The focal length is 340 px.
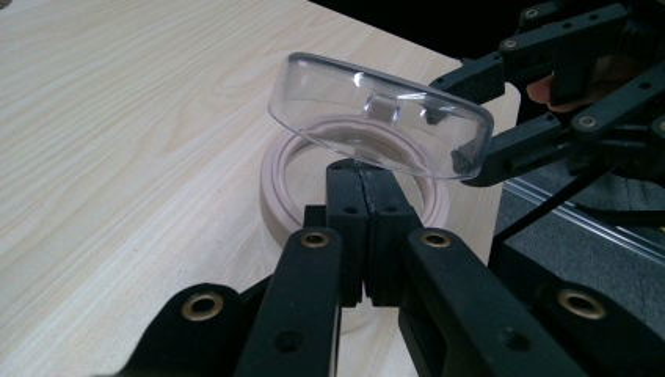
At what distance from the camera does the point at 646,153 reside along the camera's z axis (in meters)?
0.122

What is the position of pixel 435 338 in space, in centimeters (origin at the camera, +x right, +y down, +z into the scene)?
(2.1, 3.0, 6.8)

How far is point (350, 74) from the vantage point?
98 millimetres

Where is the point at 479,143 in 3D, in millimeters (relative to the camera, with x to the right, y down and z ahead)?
(51, -15, 117)

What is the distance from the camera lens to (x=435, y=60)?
40.4 centimetres

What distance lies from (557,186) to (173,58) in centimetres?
132.8

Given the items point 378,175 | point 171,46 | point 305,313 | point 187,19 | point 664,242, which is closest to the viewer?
point 305,313

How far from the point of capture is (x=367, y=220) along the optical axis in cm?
8.4

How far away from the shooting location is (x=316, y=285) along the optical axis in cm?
6.2

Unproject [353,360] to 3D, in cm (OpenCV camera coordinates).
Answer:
(1.3, 9.4, 18.4)

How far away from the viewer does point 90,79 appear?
0.286 metres

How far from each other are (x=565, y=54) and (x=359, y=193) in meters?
0.139

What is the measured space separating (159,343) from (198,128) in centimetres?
24.5

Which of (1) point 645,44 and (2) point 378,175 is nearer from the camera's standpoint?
(2) point 378,175

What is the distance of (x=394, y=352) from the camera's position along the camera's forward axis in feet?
0.626

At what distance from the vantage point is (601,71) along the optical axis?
17.3 centimetres

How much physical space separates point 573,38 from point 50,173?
0.311 meters

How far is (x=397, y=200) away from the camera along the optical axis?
88 mm

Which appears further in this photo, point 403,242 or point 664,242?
point 664,242

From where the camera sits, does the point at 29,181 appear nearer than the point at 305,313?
No

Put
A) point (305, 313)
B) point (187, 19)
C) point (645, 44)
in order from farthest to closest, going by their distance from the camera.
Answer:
point (187, 19), point (645, 44), point (305, 313)

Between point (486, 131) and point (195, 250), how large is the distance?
17.5 cm

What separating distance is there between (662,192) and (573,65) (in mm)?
1637
